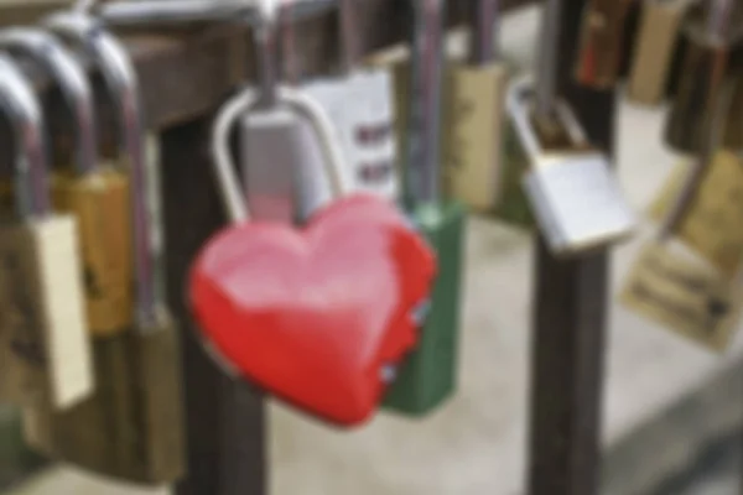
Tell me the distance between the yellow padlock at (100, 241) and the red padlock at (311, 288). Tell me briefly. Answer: About 4.6 cm.
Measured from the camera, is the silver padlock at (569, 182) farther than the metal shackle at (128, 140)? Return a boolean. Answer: True
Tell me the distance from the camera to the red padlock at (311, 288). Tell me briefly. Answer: Maybe 44.6 cm.
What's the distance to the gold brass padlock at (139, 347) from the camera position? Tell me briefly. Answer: Estimated at 45.6 cm.
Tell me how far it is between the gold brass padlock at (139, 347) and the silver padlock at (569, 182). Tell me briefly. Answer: Looks like 12.7 cm.
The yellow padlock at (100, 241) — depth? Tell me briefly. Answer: 44.4 cm or so.
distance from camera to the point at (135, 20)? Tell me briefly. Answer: Estimated at 45.8 cm.
